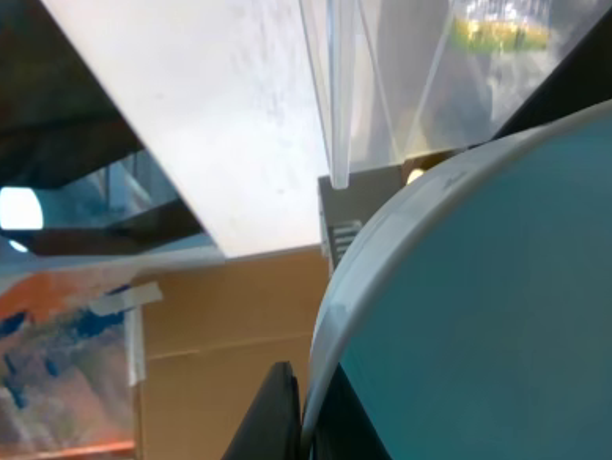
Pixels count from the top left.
How much distance separates the camera from the spot at (164, 229)?
1.33 meters

How far does the spot at (189, 377) lie from the point of view of this shot?
1.27 meters

How far is the spot at (131, 416) from where the picture was taken?
1.25 meters

Estimate the camera's range to the spot at (244, 229).
1.18 meters

What's the spatial distance between the spot at (49, 418) and the spot at (309, 117)?
1.03 meters

Tell me if the spot at (49, 418) is beyond 2 meters from the camera. Yes or no?
no

the depth at the spot at (309, 117)?
0.76 meters

